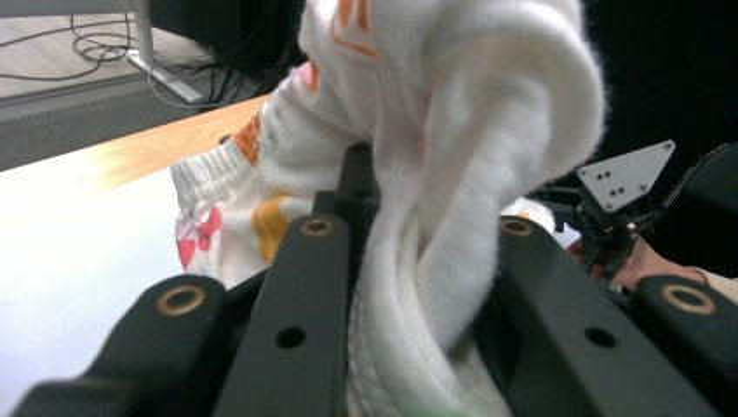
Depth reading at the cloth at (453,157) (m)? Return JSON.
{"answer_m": 0.07}
